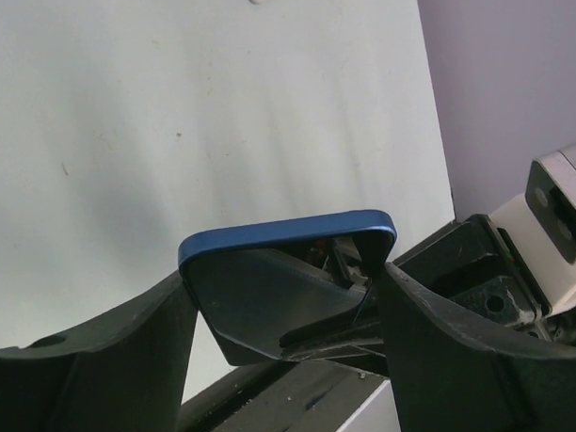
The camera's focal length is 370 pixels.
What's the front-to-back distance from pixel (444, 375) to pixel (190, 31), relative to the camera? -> 11.6 inches
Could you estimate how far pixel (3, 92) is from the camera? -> 10.8 inches
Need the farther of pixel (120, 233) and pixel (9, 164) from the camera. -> pixel (120, 233)
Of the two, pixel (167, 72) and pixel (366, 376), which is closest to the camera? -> pixel (167, 72)
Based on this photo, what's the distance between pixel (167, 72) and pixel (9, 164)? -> 6.3 inches
